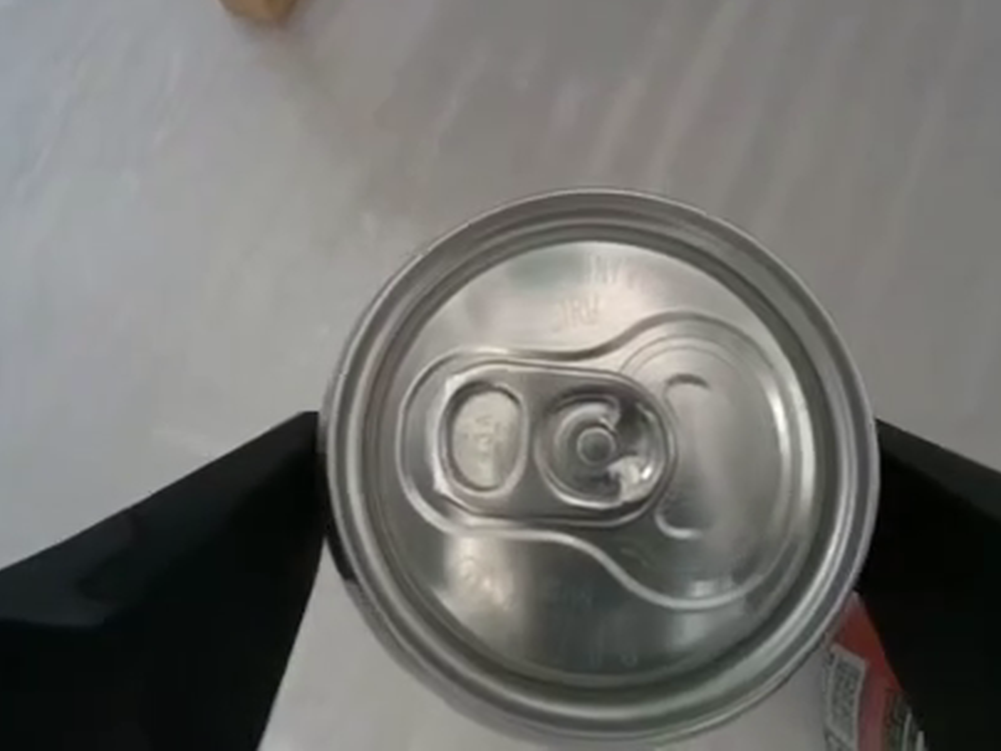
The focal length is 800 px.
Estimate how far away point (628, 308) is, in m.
0.089
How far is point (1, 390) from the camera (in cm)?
21.5
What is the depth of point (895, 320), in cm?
20.2
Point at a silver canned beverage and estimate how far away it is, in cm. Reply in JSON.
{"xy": [603, 430], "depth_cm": 8.5}
